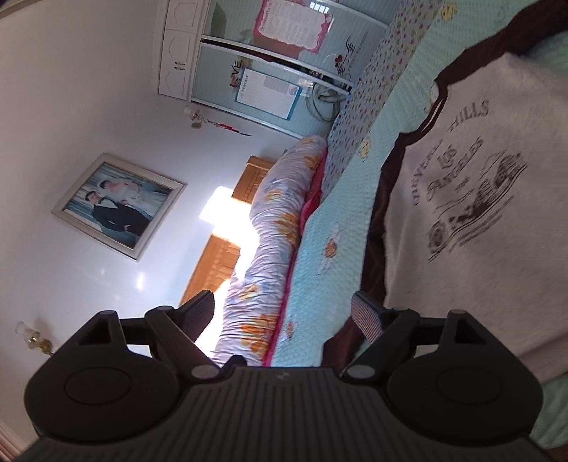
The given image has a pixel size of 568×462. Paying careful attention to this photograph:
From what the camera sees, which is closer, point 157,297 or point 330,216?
point 330,216

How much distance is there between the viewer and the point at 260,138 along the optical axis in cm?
252.6

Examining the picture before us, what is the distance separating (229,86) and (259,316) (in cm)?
236.5

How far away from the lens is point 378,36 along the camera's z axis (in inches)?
67.01

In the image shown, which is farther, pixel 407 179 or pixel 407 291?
pixel 407 179

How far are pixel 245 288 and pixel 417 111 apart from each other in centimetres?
92.0

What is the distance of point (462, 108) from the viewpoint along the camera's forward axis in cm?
32.6

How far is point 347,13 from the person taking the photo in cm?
161.1

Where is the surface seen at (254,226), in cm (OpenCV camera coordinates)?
(-15.4, -3.1, 131.1)

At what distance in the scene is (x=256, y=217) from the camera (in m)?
1.335

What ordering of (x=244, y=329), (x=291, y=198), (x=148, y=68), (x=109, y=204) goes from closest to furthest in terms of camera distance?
(x=244, y=329)
(x=291, y=198)
(x=109, y=204)
(x=148, y=68)

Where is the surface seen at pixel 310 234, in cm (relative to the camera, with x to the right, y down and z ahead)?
(11.4, 1.1, 119.1)

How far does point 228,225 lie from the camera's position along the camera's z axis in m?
1.698

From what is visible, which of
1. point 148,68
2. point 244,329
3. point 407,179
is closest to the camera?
point 407,179

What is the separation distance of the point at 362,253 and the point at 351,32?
214.1 cm

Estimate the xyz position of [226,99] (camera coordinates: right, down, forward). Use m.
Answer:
(-0.629, -1.423, 2.531)

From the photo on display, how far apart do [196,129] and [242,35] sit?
3.420 ft

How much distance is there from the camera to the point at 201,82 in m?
2.401

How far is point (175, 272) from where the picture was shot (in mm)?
1554

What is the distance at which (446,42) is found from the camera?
43.2 centimetres

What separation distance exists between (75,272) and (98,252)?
22.1cm

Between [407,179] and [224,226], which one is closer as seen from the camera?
[407,179]

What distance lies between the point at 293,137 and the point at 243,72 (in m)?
0.883
